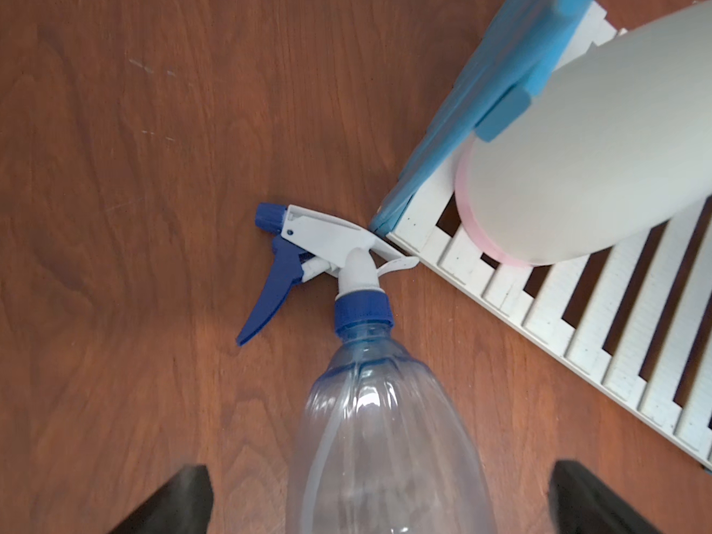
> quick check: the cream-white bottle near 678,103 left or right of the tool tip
My answer: right.
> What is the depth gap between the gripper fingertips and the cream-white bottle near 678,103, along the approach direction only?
2.2 in.
